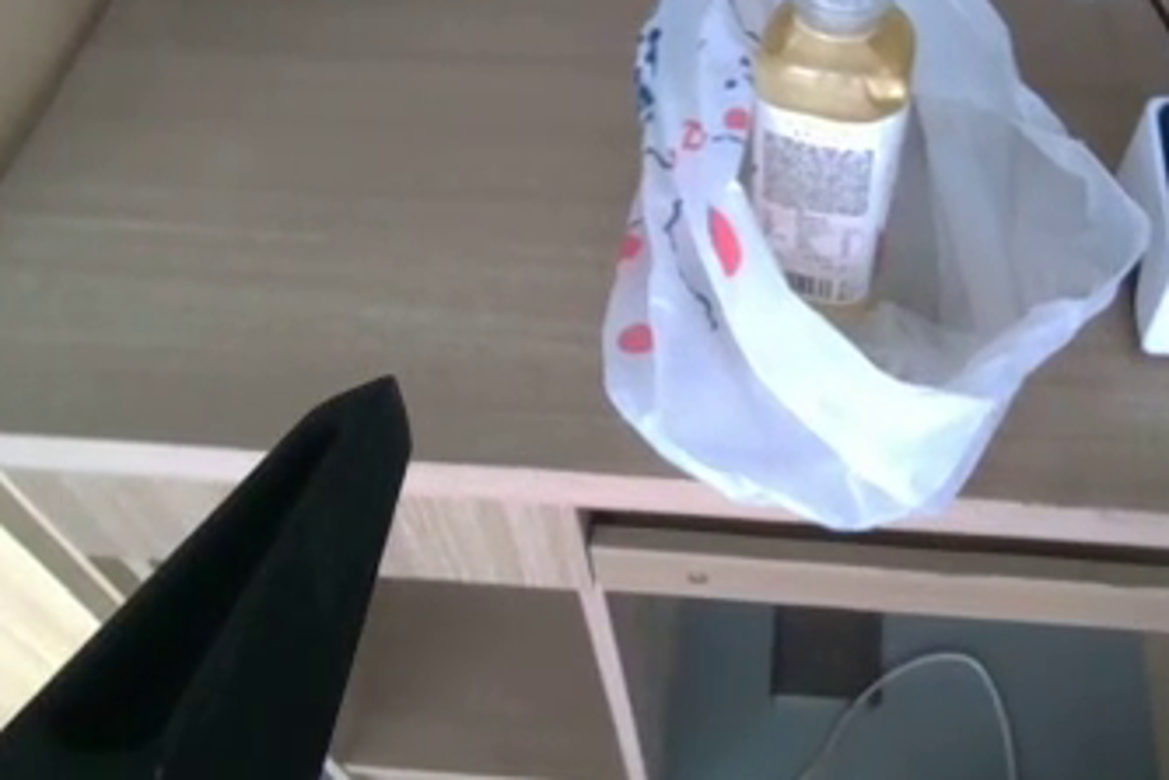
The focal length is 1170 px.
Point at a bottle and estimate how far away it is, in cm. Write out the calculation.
Pixel: (838, 33)
Endpoints: (758, 109), (905, 126)
Apparent size = sqrt((905 - 758)**2 + (126 - 109)**2) = 148 px
True size ~ 5.5 cm
Distance from the camera = focal length * true size / apparent size = 1170 * 5.5 / 148 = 43.5 cm
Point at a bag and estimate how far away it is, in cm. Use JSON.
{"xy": [824, 424], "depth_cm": 42.6}
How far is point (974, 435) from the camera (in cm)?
44.7
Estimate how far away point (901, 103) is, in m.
0.434
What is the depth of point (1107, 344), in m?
0.524
